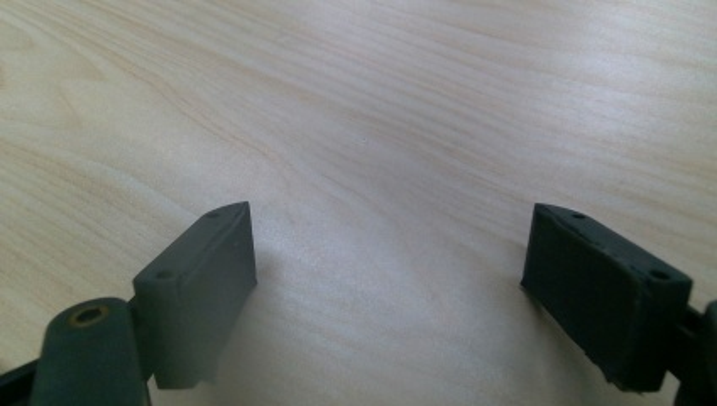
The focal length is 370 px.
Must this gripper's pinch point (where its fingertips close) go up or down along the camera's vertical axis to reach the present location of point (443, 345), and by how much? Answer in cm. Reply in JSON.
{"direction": "down", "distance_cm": 3.1}

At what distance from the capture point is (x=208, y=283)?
0.07m

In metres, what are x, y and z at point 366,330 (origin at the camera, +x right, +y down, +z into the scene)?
(0.002, 0.034, 0.096)

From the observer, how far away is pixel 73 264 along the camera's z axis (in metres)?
0.10

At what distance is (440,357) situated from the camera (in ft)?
0.30

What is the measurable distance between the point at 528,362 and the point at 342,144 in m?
0.08

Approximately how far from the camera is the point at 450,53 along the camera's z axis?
5.84 inches

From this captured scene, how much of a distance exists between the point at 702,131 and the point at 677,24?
0.06m

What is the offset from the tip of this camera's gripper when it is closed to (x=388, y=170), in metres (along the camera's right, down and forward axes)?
(0.001, -0.017, 0.008)

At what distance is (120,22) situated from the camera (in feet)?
0.52

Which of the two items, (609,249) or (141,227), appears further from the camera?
(141,227)

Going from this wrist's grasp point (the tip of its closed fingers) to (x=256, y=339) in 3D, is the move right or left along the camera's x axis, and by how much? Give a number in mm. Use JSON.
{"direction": "left", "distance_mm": 35}

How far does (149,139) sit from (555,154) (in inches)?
5.49

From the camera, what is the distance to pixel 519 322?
9.7cm

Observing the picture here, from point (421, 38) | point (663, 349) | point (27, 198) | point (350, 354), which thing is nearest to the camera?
point (663, 349)

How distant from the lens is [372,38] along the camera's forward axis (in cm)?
15.3

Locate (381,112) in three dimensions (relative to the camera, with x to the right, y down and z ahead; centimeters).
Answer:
(0.9, -3.2, 13.3)

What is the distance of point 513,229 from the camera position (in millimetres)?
110

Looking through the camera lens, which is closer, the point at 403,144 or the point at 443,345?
the point at 443,345

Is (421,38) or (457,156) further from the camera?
(421,38)

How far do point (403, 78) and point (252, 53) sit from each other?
62 millimetres

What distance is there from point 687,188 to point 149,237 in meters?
0.17

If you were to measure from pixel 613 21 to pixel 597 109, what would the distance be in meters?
0.06

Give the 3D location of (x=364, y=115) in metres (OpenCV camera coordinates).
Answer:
(0.002, -0.031, 0.132)

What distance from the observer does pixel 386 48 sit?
15.0 centimetres

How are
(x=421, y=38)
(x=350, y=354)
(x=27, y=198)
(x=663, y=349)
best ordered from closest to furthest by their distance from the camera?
1. (x=663, y=349)
2. (x=350, y=354)
3. (x=27, y=198)
4. (x=421, y=38)

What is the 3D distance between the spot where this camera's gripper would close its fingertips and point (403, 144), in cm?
3.0
